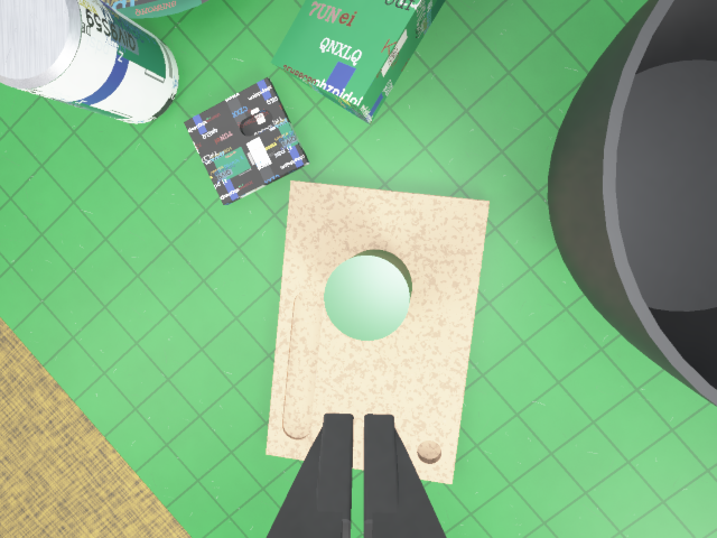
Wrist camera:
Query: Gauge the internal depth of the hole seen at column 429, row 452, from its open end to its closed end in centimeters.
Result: 0.8
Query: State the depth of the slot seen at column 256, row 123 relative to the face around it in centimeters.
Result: 0.6
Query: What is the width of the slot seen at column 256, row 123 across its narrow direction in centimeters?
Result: 1.3
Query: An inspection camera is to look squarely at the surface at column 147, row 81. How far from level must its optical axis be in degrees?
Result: 0
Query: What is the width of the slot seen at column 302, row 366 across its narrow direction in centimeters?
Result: 2.2
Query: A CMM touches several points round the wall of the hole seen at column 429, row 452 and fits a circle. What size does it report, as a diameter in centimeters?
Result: 1.8
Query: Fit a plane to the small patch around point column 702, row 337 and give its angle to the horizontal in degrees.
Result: 78
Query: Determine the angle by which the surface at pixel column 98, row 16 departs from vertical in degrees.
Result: 0
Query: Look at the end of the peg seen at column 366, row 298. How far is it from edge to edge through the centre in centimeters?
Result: 5.2
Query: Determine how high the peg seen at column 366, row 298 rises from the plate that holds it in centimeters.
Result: 5.9
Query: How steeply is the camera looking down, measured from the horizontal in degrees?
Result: 81
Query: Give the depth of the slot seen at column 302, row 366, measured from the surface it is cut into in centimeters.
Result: 0.3
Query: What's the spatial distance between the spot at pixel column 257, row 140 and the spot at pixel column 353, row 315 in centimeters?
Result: 15.0
